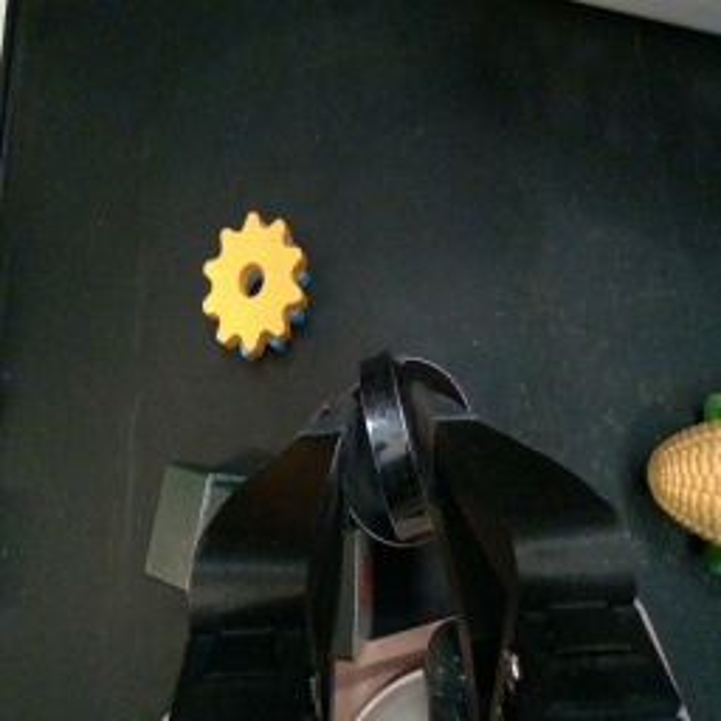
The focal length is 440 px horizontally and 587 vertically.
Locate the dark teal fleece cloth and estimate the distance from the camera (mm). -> No dark teal fleece cloth in view, so I can't say.
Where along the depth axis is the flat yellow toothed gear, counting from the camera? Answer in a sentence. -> Seen from the camera, the flat yellow toothed gear lies at a depth of 225 millimetres.
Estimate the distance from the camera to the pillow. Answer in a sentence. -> No pillow in view, so I can't say.
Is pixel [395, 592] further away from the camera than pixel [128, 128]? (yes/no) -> No
